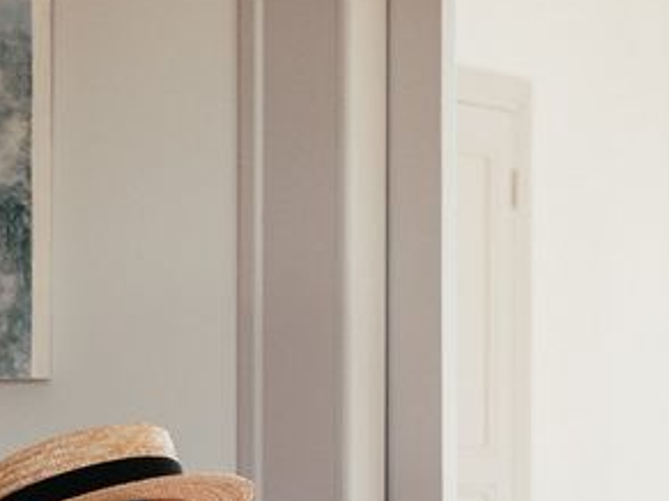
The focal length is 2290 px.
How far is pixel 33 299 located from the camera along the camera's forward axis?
2.98 metres

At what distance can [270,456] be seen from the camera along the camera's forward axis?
2.87m

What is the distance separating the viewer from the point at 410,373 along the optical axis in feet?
9.37

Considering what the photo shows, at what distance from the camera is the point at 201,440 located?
115 inches

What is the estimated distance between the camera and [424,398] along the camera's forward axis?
2846 mm

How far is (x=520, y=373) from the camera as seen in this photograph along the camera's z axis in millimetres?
5108

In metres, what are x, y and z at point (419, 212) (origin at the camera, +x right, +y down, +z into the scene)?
(0.11, -0.05, 2.85)

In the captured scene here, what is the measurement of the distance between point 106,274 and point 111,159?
5.9 inches

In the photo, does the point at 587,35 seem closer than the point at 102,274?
No

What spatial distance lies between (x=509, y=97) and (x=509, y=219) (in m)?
0.28

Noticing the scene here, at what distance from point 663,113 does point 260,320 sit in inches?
123

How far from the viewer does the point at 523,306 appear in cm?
513

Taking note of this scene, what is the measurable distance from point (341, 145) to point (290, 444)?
38cm

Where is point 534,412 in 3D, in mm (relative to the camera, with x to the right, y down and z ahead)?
(449, 364, 5137)

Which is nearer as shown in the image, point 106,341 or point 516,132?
point 106,341

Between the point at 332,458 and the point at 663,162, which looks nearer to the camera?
the point at 332,458

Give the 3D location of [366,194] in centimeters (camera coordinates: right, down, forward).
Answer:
(4, -7, 285)

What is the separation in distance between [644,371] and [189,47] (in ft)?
9.78

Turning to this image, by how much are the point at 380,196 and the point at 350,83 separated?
0.15 metres

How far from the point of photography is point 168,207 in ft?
9.66

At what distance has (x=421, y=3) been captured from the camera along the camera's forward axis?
2.86 m
